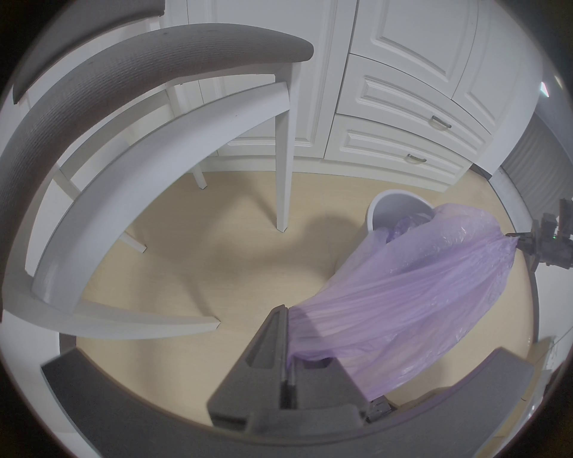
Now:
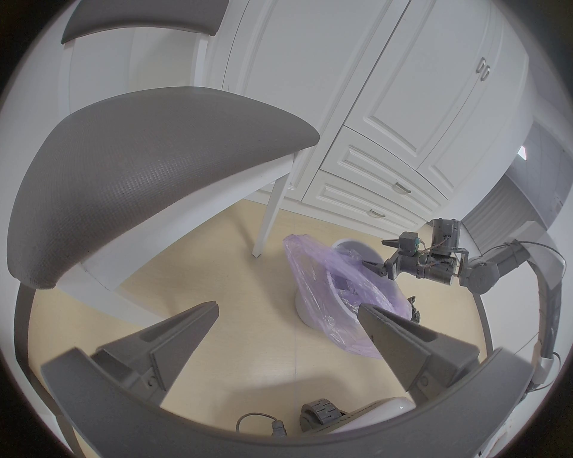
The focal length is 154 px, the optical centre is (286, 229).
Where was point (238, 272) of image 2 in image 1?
[264, 252]
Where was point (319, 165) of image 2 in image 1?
[334, 109]
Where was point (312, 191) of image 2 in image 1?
[333, 143]
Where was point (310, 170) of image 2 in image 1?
[325, 117]
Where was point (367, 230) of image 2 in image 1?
[407, 180]
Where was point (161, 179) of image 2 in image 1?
moved
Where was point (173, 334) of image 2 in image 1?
on the gripper
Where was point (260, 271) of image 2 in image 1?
[289, 246]
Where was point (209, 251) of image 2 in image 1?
[230, 235]
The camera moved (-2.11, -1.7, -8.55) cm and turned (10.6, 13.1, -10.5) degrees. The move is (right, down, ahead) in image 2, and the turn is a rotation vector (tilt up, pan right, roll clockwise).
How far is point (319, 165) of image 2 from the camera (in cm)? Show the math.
Same point in image 1: (334, 109)
Lens distortion: too large to triangulate
Depth ≈ 55.5 cm
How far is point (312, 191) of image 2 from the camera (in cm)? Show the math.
Same point in image 1: (333, 143)
Lens distortion: too large to triangulate
Depth ≈ 65.2 cm
